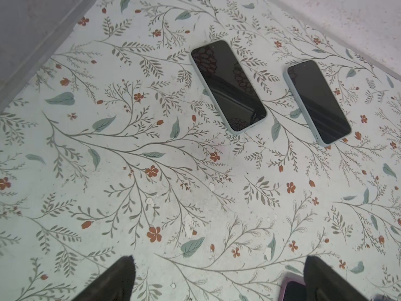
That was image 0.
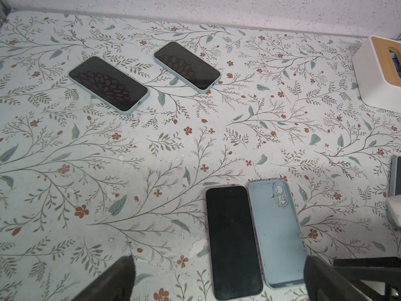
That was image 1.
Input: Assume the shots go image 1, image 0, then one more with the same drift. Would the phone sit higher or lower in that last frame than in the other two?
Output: higher
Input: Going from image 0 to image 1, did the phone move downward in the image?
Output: yes
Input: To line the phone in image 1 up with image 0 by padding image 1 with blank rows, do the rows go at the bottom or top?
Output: bottom
